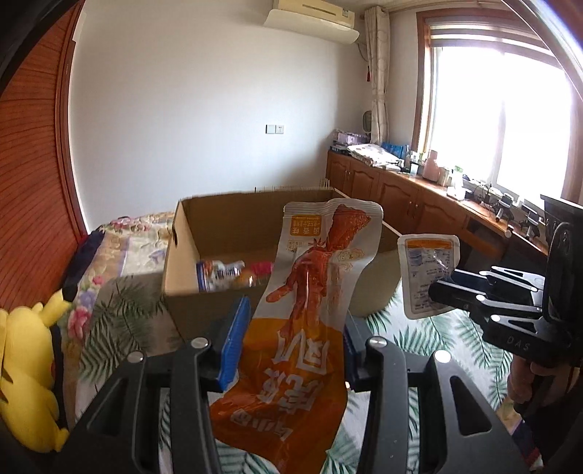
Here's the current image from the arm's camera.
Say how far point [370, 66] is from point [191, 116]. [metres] 1.70 m
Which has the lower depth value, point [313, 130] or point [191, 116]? Point [191, 116]
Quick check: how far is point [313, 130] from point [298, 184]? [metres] 0.58 m
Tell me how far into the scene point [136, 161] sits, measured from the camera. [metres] 1.49 m
